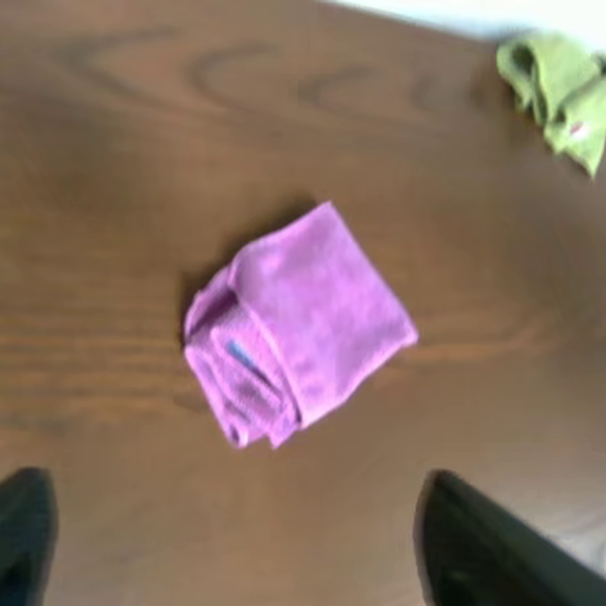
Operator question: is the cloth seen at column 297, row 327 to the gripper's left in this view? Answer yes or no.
no

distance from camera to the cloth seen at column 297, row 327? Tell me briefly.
It's roughly 34.2 cm from the lens.

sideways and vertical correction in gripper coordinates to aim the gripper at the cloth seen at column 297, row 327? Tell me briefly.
You'd move 4.1 cm right and 9.1 cm down.

